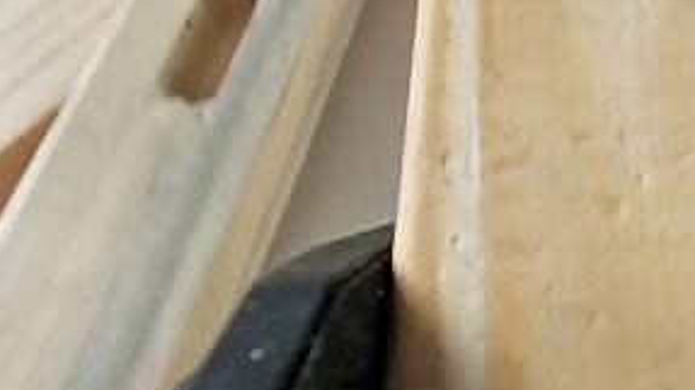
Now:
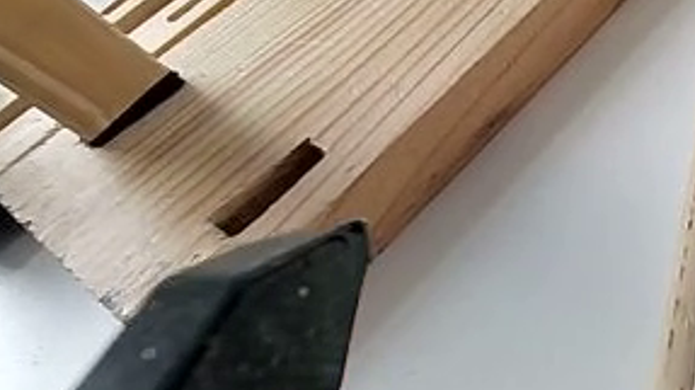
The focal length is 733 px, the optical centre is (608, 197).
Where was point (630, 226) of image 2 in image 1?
hidden
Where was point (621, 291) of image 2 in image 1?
hidden
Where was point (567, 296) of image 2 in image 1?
hidden
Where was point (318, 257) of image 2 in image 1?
on the gripper
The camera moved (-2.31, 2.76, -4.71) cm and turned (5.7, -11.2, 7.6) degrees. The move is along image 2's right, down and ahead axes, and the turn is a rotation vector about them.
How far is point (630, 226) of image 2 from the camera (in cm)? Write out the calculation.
Match in image 1: hidden, so can't triangulate
Estimated depth ~ 18.4 cm
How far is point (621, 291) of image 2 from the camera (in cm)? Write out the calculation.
Match in image 1: hidden, so can't triangulate
Estimated depth ~ 17.1 cm
